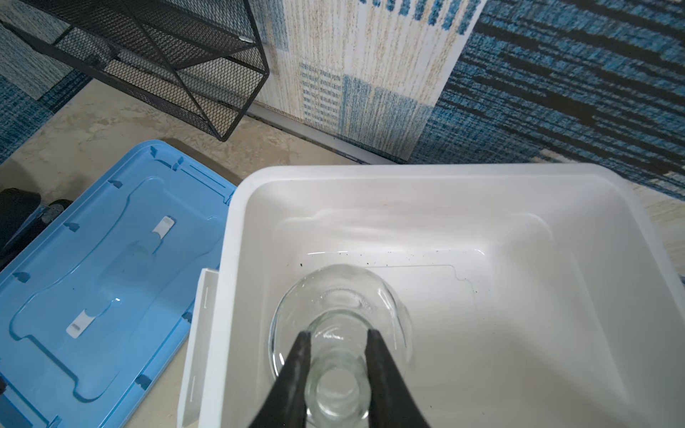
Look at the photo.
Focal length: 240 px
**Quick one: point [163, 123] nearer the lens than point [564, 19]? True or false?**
false

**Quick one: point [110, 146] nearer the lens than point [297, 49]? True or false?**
false

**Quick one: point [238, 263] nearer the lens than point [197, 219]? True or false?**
true

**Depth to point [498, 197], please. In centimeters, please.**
about 22.4 cm

